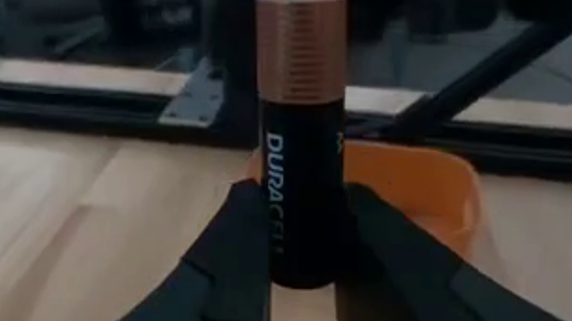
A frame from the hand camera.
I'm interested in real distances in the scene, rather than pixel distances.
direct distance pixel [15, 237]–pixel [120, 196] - 9 centimetres
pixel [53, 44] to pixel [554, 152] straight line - 317 centimetres
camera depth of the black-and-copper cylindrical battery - 9 centimetres
